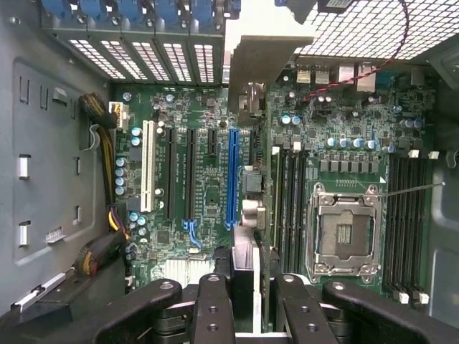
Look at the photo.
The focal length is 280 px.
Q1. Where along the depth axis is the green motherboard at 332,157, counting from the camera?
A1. It's roughly 282 millimeters from the lens.

